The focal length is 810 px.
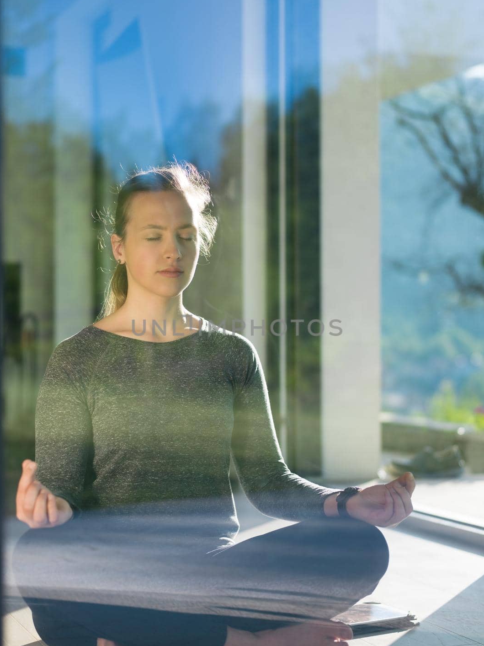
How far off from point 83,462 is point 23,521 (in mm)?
182

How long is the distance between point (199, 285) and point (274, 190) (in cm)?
74

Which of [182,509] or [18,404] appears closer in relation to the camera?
[182,509]

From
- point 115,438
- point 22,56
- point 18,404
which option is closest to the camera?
point 115,438

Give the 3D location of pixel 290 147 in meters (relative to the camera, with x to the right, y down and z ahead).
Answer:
(0.18, -0.65, 3.04)

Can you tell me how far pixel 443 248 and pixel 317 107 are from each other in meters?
0.73

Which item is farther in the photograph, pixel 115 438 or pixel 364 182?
pixel 364 182

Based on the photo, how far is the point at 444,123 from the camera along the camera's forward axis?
2593mm

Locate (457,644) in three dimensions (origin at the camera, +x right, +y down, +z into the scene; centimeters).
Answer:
(38, 56, 142)

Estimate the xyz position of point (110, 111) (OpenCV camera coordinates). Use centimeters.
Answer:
(-42, -68, 263)

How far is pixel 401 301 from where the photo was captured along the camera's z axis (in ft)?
9.22

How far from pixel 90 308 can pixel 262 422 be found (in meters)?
1.38

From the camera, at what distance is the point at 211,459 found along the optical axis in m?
1.31

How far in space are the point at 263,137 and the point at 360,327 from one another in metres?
0.79

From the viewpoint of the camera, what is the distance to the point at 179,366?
132 centimetres

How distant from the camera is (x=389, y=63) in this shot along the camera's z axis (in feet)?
8.88

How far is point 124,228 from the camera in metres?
1.34

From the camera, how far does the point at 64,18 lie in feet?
8.28

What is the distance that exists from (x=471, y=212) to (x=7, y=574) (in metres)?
1.82

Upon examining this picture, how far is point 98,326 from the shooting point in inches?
52.8

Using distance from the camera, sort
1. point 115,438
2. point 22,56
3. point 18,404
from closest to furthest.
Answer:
point 115,438
point 18,404
point 22,56

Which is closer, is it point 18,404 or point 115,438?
point 115,438

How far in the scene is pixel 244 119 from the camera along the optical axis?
2.92m
